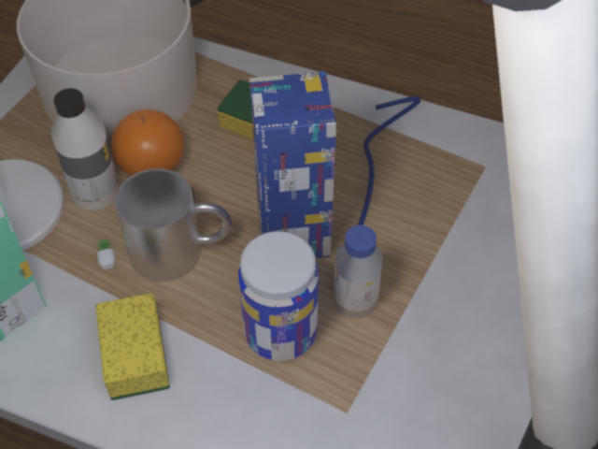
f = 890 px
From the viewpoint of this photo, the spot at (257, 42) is 2287mm away.
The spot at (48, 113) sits 1089mm from the camera.
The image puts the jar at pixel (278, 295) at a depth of 799mm.
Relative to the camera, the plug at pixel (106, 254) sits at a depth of 960mm.
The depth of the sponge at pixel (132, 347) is 861mm.
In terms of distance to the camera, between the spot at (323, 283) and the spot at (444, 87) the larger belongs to the spot at (444, 87).
